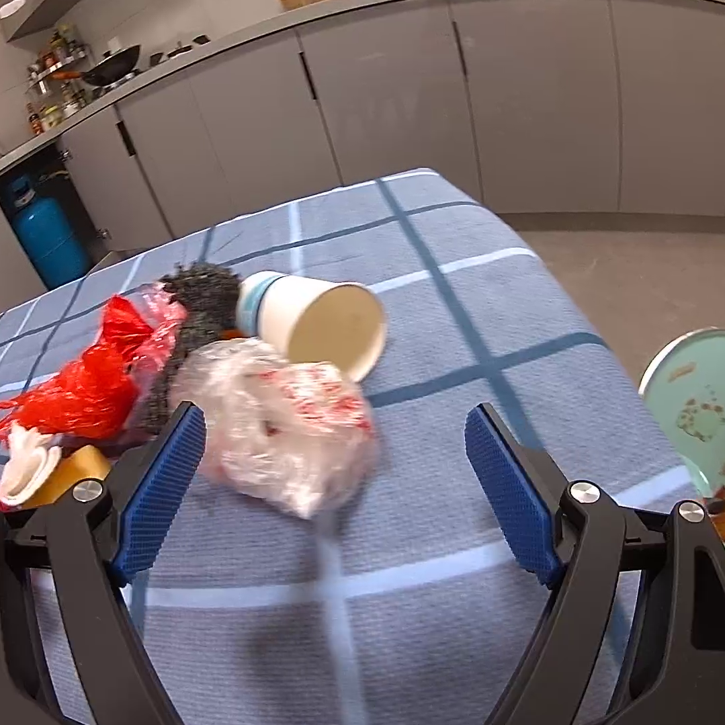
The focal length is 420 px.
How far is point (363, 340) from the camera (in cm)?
24.4
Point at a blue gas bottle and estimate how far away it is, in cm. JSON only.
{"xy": [42, 228], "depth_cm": 153.4}
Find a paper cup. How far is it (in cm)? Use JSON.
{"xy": [311, 319], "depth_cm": 21.8}
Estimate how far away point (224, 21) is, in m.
1.485
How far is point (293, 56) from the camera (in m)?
1.023
